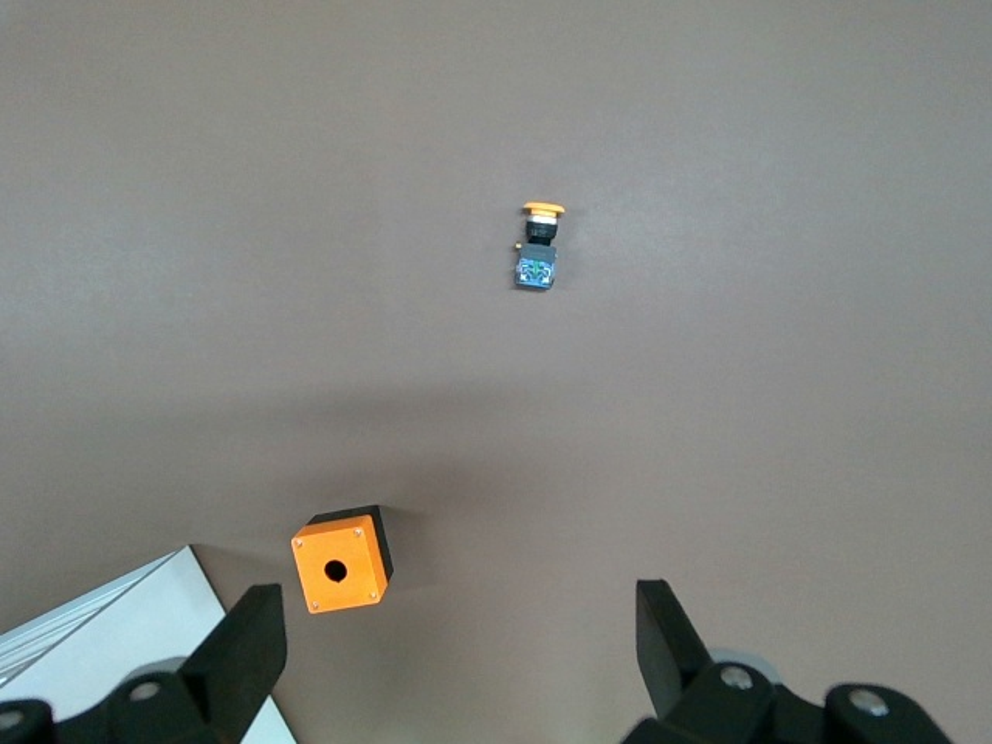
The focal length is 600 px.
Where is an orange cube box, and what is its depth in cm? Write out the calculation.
Position in the image: (343, 549)
Edges: (332, 512), (353, 607)
Span in pixels = √((353 - 332)² + (607 - 512)²) = 97 px
Real span ≈ 9.5 cm
Depth = focal length × real span / span in pixels = 600 × 9.5 / 97 = 58.8 cm
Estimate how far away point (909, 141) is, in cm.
54.9
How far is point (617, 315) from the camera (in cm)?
58.4
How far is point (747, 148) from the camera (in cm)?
55.7
